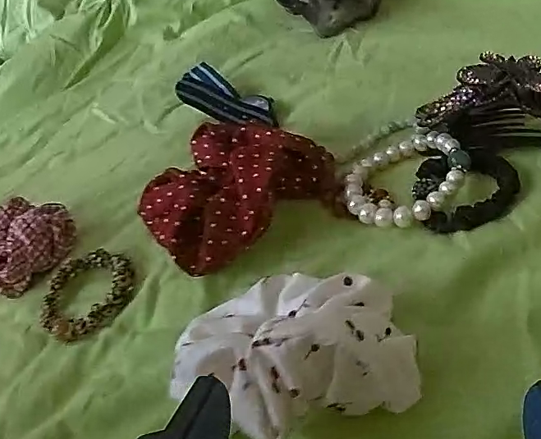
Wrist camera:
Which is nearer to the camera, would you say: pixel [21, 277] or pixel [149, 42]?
pixel [21, 277]
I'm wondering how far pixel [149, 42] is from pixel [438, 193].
463mm
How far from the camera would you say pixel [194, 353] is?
161mm
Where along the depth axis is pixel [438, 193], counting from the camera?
231mm
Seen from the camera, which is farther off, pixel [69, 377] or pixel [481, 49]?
pixel [481, 49]
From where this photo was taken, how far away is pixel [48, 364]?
247mm
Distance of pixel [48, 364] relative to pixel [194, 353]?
134mm
